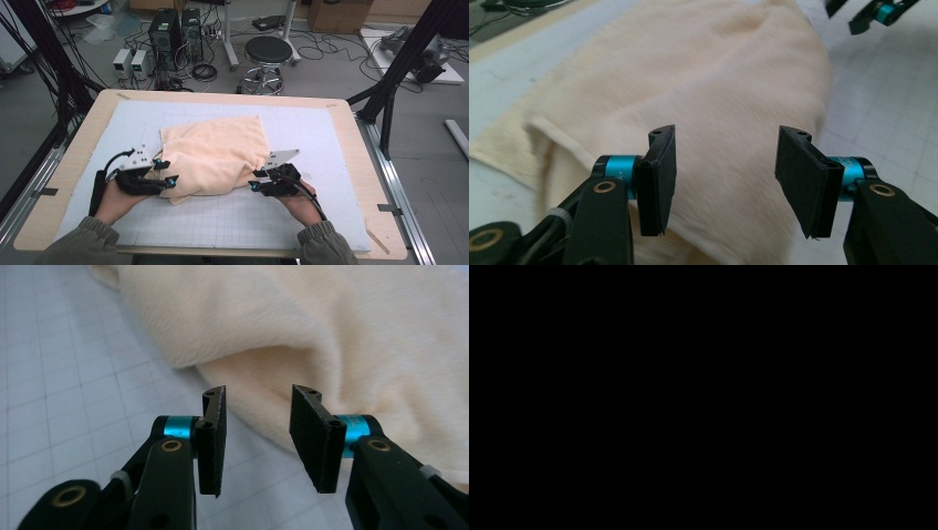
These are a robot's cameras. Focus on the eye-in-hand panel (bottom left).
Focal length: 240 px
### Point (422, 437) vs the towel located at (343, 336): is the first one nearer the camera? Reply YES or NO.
YES

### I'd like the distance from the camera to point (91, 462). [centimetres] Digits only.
15

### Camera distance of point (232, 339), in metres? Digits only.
0.15

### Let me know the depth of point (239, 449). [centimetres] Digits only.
15

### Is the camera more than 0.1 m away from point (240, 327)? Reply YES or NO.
YES

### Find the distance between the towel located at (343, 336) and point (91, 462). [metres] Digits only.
0.20

